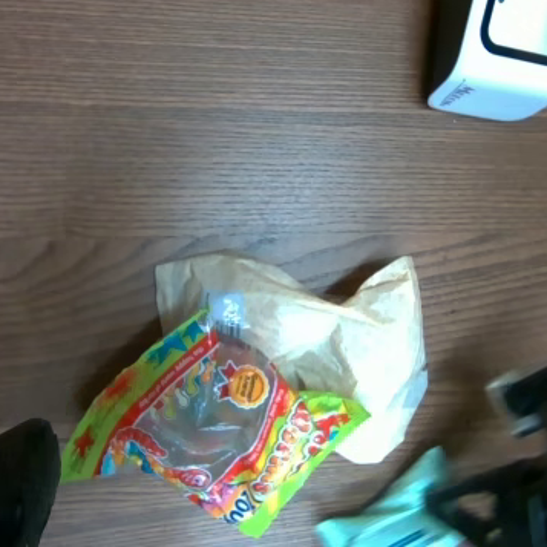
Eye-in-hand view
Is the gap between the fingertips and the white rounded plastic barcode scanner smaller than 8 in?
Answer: No
